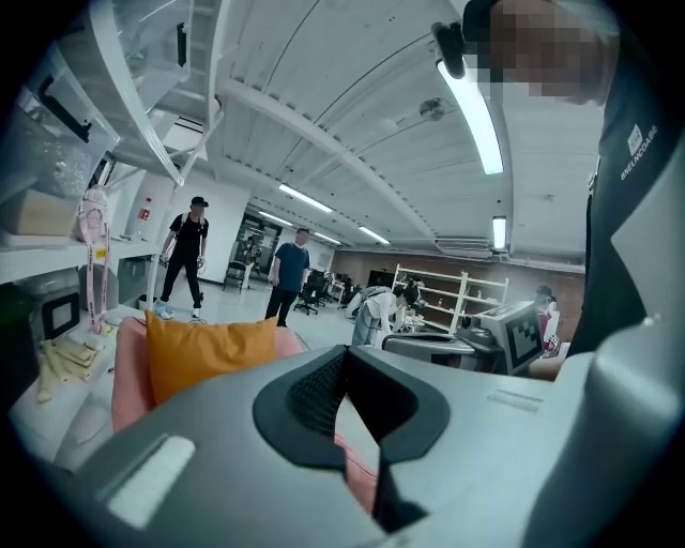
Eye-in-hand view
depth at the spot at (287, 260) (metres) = 2.42
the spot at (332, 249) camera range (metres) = 5.71
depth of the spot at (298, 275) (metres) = 2.55
